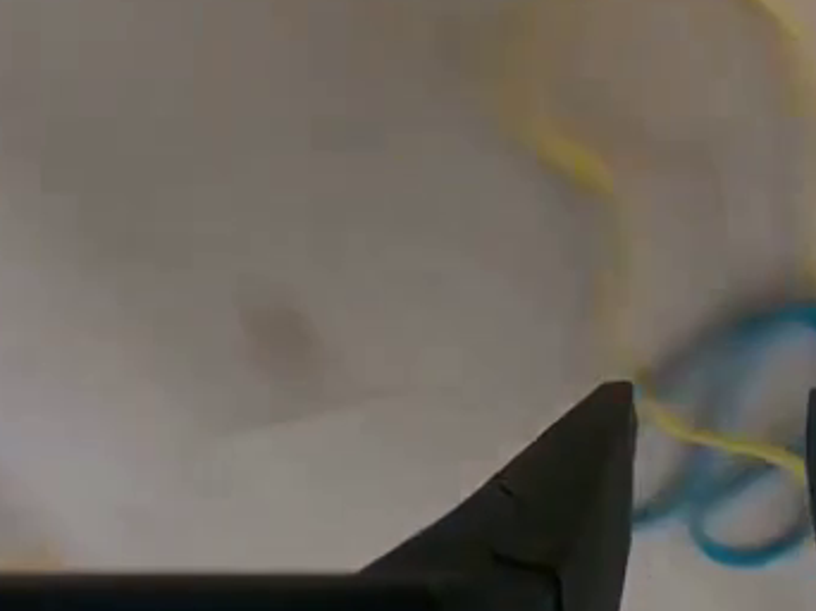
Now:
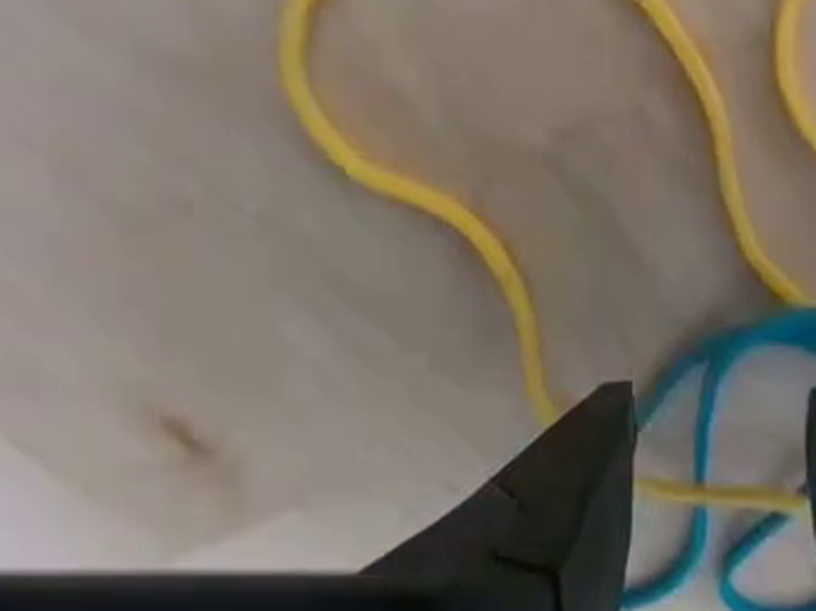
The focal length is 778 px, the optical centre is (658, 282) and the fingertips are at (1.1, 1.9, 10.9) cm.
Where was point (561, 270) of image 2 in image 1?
[663, 238]
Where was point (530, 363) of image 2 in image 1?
[615, 310]
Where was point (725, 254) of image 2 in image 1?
[787, 250]
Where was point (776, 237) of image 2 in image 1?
out of view
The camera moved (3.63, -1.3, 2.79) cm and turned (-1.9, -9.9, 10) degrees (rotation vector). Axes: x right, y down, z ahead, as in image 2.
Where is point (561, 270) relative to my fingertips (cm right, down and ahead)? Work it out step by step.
Match in image 1: (663, 238)
Lens distortion: small
With the camera's turn undone = (663, 238) rotated by (1.9, 9.9, -10) degrees = (788, 199)
Disparity in x = 788 - 561 = 227 px
Pixels from centre = 788 - 658 = 130 px
Depth = (focal length * move right - pixels from centre * move ahead) / disparity = (778 * 3.63 - 130 * 2.79) / 227 = (2824.14 - 362.7) / 227 = 2461.44 / 227 = 10.8 cm
Right of the camera = (x - centre x) * depth / focal length = (561 - 658) * 10.8 / 778 = -1.3 cm
Down from the camera = (y - centre y) * depth / focal length = (270 - 282) * 10.8 / 778 = -0.2 cm
From the fingertips = (right, down, depth) - fingertips = (-1.3, -0.2, 10.8) - (1.1, 1.9, 10.9) = (-2.4, -2.1, -0.1) cm
Between the fingers? no
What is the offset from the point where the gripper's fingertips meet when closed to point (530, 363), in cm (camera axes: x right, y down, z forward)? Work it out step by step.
Match in image 1: (615, 310)
Lens distortion: small
With the camera's turn undone = (615, 310) rotated by (1.9, 9.9, -10) degrees = (753, 280)
Disparity in x = 753 - 530 = 223 px
Pixels from centre = 753 - 658 = 95 px
Depth = (focal length * move right - pixels from centre * move ahead) / disparity = (778 * 3.63 - 95 * 2.79) / 223 = (2824.14 - 265.05) / 223 = 2559.09 / 223 = 11.5 cm
Right of the camera = (x - centre x) * depth / focal length = (530 - 658) * 11.5 / 778 = -1.9 cm
Down from the camera = (y - centre y) * depth / focal length = (363 - 282) * 11.5 / 778 = 1.2 cm
From the fingertips = (right, down, depth) - fingertips = (-1.9, 1.2, 11.5) - (1.1, 1.9, 10.9) = (-3.0, -0.7, 0.6) cm
Between the fingers? maybe
